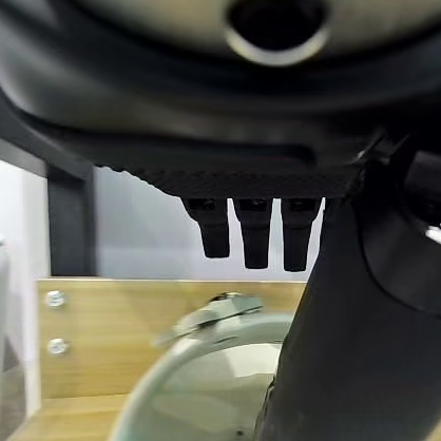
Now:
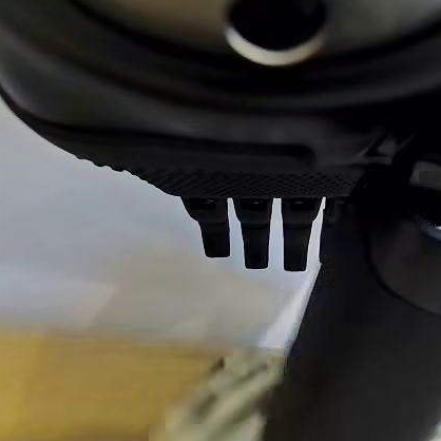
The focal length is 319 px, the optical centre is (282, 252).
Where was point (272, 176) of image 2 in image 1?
on the gripper
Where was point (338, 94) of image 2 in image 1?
on the gripper
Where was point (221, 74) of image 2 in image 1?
on the gripper
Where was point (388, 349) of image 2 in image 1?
on the gripper
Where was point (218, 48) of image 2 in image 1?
on the gripper
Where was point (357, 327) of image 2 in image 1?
on the gripper
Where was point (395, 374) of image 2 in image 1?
on the gripper
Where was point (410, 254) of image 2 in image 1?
on the gripper
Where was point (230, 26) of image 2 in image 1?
on the gripper
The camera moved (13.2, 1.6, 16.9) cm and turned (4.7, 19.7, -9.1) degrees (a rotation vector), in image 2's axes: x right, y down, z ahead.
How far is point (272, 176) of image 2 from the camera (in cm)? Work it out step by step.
Same point in image 1: it moves with the camera, so can't triangulate
Estimated depth ≈ 6.9 cm
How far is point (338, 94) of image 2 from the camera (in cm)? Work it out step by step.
Same point in image 1: it moves with the camera, so can't triangulate
Estimated depth ≈ 4.5 cm
